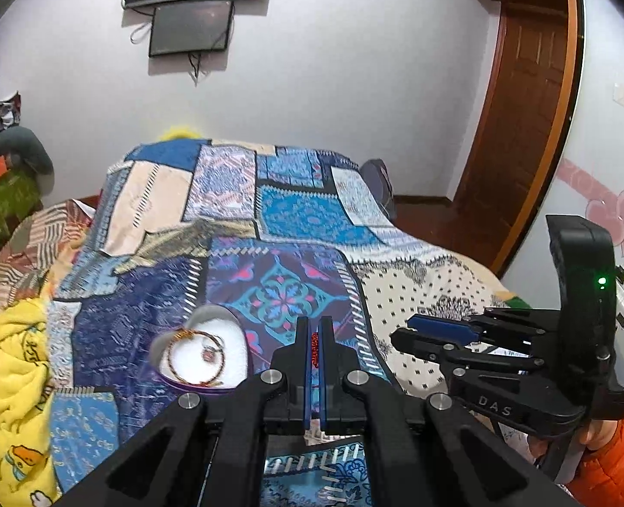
I'm checking: pixel (x=201, y=124) further than 73 inches from the camera?

No.

What distance separates pixel (x=308, y=356) from the camera, in inches?

3.6

Is the distance from the camera to pixel (x=468, y=179) smaller than the distance from the camera to pixel (x=181, y=65)?

No.

